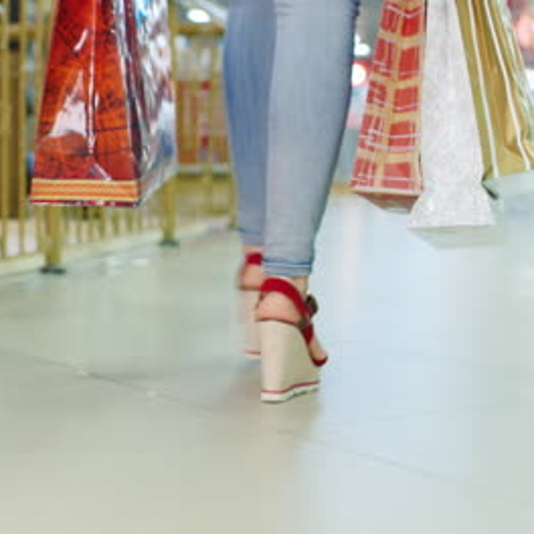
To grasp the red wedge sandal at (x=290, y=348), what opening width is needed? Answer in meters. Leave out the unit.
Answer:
0.09
